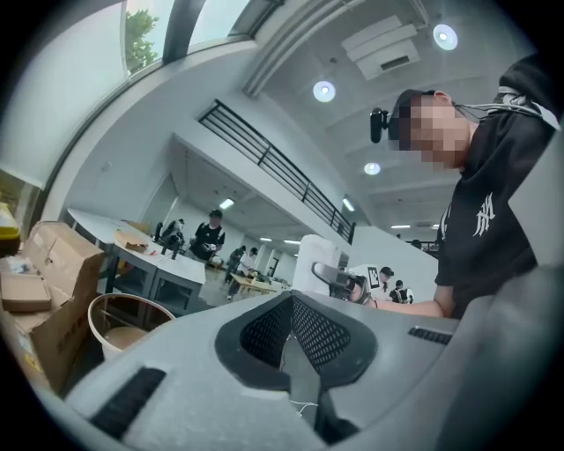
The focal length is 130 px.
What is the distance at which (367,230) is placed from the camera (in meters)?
5.04

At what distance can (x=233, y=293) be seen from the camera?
3.46 meters

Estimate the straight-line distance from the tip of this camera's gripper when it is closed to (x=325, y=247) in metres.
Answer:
0.19

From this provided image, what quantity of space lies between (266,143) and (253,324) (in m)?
3.63

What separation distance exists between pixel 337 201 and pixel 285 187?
2.71m

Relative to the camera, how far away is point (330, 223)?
15.121ft

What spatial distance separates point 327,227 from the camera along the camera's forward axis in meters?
4.17

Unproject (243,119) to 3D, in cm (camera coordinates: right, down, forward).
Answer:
(-101.1, -256.6, 262.0)

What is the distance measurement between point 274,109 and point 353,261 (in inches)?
232.95

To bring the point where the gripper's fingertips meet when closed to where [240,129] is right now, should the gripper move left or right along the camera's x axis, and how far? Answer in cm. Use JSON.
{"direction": "left", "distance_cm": 104.2}

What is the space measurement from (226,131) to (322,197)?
3.42m

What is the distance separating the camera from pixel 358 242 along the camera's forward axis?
16.683ft

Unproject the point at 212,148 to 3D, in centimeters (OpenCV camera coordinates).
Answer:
(-133.7, -142.1, 206.0)

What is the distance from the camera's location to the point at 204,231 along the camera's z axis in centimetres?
209.1

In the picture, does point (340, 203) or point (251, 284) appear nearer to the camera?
point (251, 284)

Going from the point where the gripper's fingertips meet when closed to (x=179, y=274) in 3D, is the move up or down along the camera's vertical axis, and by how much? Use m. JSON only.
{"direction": "down", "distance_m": 0.337}

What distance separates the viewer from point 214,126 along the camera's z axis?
87.31 inches

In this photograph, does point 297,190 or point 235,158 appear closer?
point 235,158

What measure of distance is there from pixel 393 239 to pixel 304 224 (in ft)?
11.40

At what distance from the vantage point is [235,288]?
3468 millimetres

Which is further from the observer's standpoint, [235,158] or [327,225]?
[327,225]

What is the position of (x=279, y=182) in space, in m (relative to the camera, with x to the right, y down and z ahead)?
(-0.145, -1.066, 3.206)

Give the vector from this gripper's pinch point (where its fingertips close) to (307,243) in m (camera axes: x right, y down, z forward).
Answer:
(0.039, -0.013, 0.179)

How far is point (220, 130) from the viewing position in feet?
7.61

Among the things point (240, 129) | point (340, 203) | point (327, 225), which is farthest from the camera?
point (340, 203)

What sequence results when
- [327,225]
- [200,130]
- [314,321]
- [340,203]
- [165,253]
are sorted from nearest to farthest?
[314,321], [165,253], [200,130], [327,225], [340,203]

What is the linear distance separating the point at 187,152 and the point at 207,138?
3.783ft
